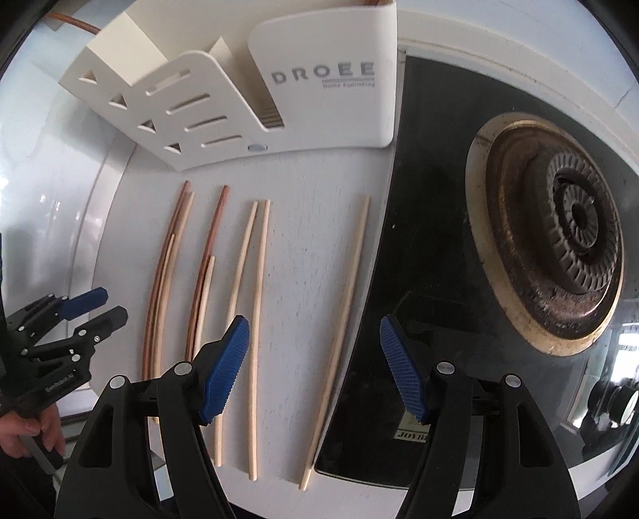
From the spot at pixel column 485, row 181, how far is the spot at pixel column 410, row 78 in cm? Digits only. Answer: 12.7
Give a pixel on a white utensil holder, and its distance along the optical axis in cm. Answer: column 319, row 92, 11.8 centimetres
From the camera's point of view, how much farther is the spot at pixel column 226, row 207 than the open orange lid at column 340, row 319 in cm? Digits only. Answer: not in the image
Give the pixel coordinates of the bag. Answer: no bag in view
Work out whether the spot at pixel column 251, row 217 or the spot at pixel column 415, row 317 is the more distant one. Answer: spot at pixel column 251, row 217
